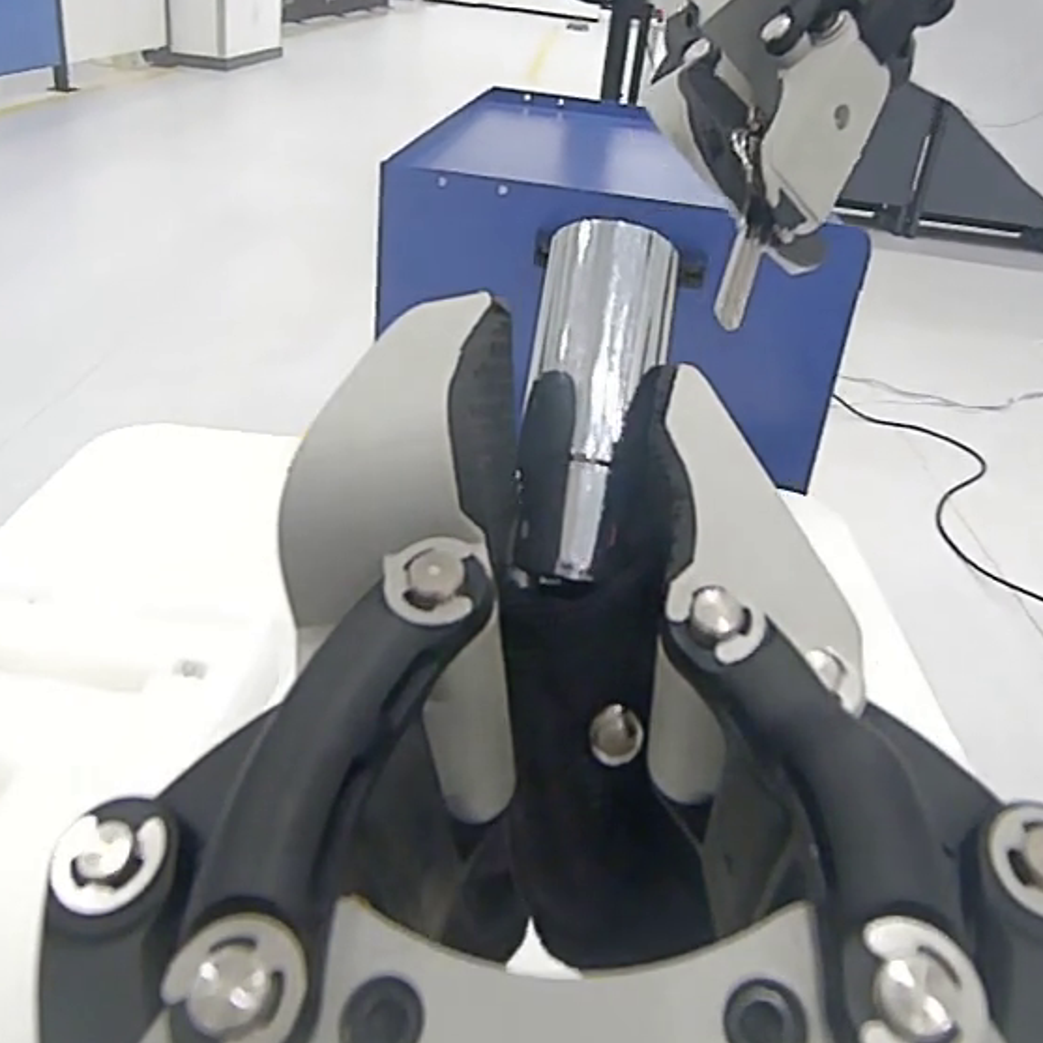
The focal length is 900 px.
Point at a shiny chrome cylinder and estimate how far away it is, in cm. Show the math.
Location: (609, 291)
Edges: (569, 579), (619, 221)
Apparent span = √((619 − 569)² + (579 − 221)²) = 361 px
True span ≈ 4.8 cm
Distance from the camera = focal length × true span / apparent span = 900 × 4.8 / 361 = 12.0 cm
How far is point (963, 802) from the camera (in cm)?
7.9
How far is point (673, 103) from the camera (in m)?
0.22
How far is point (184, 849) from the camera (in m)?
0.07
